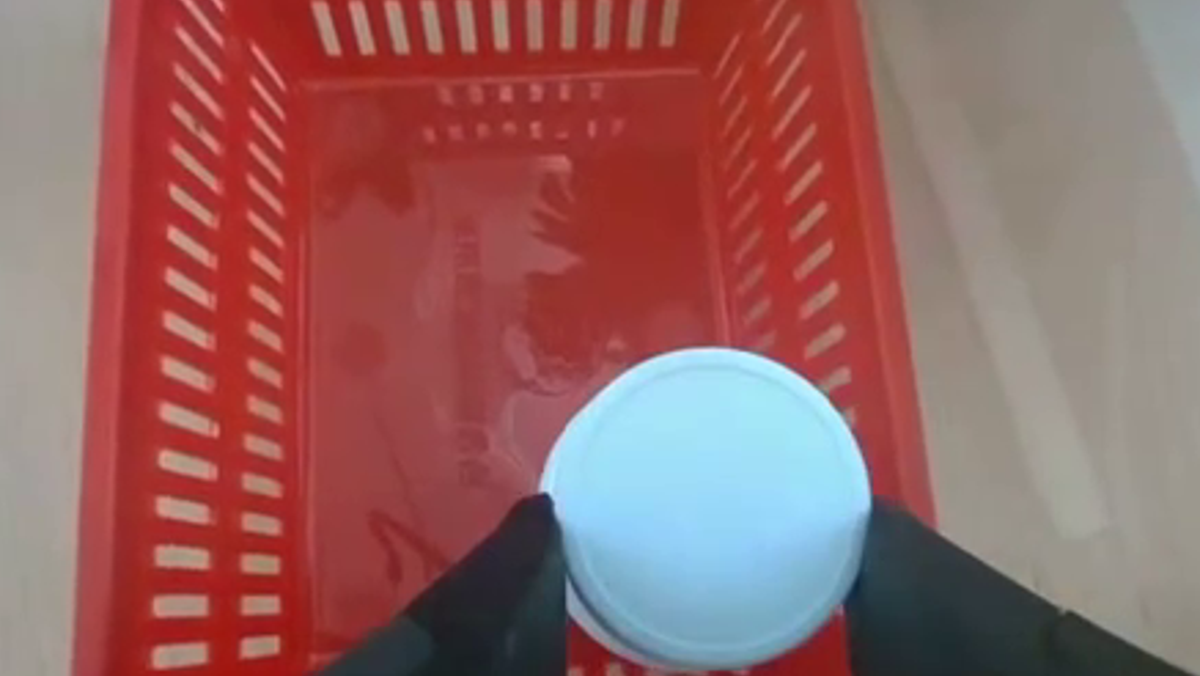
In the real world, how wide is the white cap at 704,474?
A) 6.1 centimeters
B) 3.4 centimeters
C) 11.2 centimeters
B
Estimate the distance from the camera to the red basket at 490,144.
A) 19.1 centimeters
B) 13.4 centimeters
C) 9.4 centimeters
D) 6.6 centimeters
A
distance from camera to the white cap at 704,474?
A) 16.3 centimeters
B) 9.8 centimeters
B
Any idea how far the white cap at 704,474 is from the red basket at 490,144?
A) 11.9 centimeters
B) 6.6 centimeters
A
